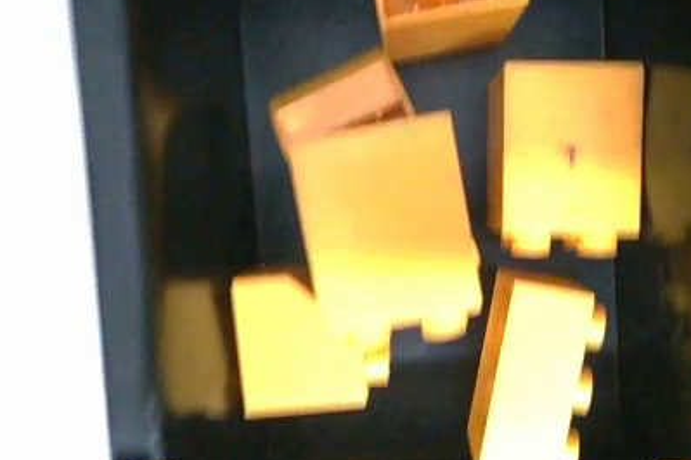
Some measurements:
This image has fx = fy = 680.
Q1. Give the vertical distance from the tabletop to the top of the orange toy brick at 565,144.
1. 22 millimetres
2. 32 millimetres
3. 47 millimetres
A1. 2

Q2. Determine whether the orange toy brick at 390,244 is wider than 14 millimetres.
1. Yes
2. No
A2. 1

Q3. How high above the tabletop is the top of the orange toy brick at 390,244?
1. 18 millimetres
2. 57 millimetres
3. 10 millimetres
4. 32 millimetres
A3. 2

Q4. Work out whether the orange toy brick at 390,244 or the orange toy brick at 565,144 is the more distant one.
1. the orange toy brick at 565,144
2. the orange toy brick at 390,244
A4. 1

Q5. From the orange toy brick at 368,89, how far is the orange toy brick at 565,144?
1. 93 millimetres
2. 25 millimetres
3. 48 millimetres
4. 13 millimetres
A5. 3

